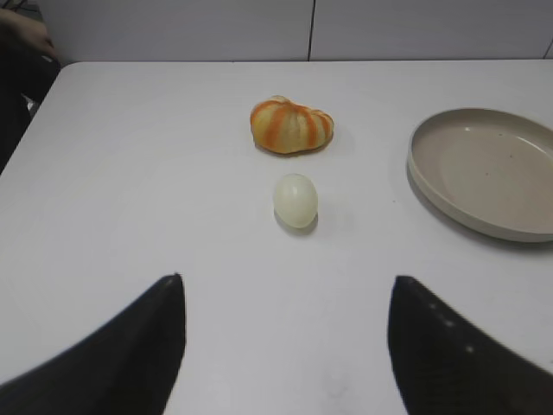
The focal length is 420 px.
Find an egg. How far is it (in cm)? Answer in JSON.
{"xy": [295, 200], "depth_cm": 43.0}
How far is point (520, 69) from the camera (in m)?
0.69
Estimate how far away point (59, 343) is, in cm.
36.3
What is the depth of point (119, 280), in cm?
40.8
